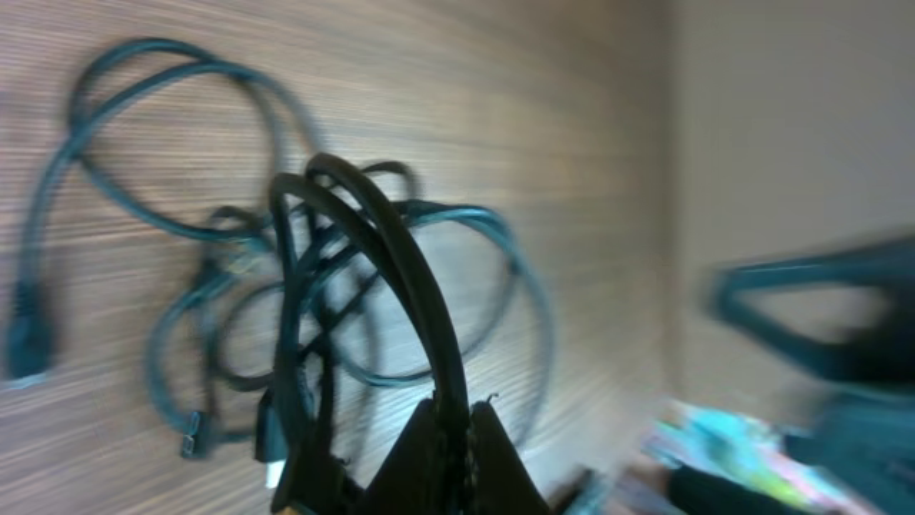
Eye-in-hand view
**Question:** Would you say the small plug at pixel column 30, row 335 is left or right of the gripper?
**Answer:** For the small plug at pixel column 30, row 335, it's left.

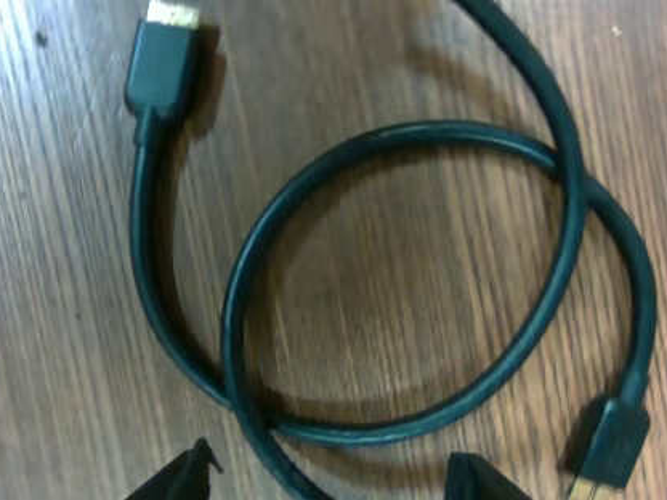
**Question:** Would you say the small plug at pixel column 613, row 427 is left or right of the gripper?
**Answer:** For the small plug at pixel column 613, row 427, it's right.

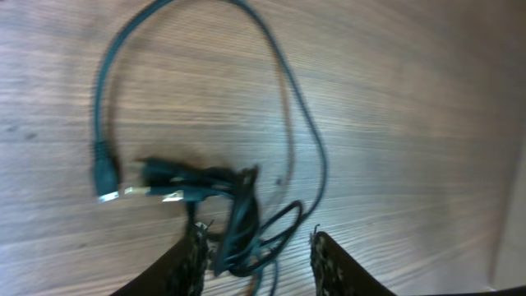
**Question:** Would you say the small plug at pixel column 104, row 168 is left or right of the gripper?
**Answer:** For the small plug at pixel column 104, row 168, it's left.

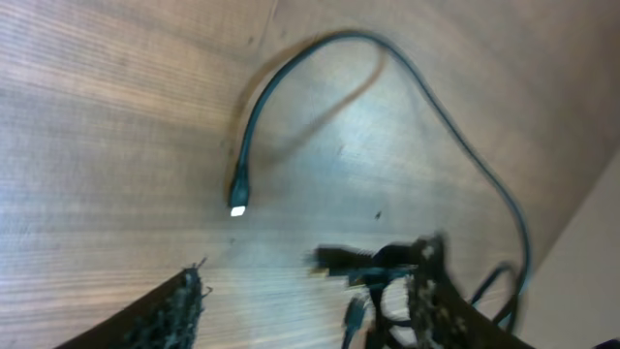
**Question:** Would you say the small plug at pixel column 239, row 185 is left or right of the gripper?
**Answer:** For the small plug at pixel column 239, row 185, it's left.

